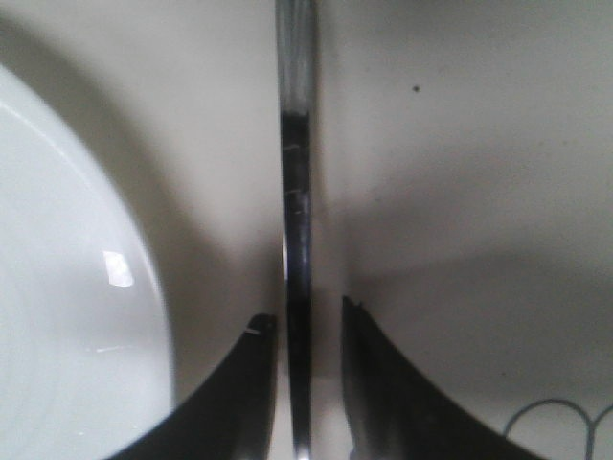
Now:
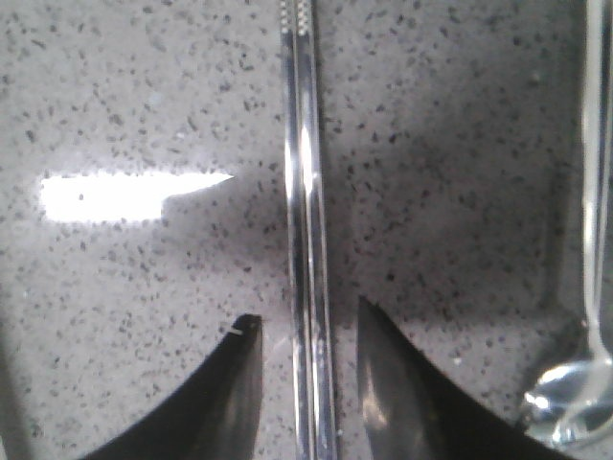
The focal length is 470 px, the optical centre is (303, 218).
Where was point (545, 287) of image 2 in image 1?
out of view
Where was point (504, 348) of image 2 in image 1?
out of view
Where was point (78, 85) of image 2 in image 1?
out of view
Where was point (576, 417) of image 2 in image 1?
out of view
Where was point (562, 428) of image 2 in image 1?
out of view
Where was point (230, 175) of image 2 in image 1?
out of view
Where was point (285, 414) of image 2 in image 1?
out of view
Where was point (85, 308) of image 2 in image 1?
out of view
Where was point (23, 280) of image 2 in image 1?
out of view
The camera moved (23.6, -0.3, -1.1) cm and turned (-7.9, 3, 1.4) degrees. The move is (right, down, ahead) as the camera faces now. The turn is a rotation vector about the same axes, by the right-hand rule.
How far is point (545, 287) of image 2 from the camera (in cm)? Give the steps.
In image 1: out of view, so can't triangulate
Depth by eye ~ 14.4 cm
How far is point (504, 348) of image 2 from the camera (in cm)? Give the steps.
In image 1: out of view, so can't triangulate
Depth by eye ~ 15.0 cm
